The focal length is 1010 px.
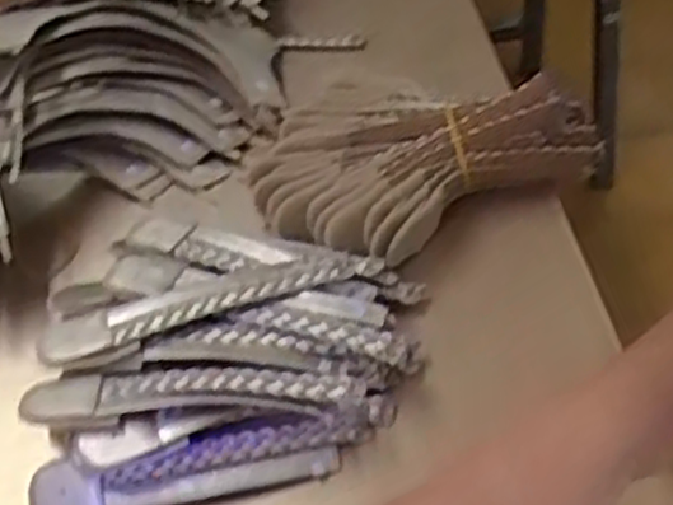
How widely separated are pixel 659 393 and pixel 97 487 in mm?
252

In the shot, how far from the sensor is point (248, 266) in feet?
1.671

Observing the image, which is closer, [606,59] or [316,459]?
[316,459]

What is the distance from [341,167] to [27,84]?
0.183 m

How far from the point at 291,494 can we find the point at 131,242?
0.170 m

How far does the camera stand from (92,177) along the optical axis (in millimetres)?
608

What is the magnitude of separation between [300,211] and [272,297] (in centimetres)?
7.4

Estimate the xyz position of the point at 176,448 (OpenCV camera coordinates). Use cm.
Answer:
(-7.3, 8.9, 45.5)

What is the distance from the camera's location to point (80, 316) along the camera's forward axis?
0.497 m

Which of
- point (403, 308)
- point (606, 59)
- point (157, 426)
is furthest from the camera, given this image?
point (606, 59)

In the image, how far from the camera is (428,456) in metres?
0.487

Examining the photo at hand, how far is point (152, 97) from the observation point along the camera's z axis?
2.024 feet

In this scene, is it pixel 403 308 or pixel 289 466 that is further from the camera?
pixel 403 308

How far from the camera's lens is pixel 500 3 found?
1.695 m

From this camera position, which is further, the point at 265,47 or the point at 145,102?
the point at 265,47

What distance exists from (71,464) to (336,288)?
0.151 meters

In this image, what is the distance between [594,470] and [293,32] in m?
0.457

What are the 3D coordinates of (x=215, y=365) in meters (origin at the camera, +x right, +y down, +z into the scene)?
(-0.056, 0.053, 0.467)

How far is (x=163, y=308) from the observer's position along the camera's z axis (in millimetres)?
487

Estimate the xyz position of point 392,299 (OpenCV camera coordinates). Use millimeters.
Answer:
(29, 24, 524)

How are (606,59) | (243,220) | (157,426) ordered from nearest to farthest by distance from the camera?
(157,426) < (243,220) < (606,59)

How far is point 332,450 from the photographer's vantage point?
472mm

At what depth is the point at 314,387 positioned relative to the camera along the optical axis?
1.519 feet
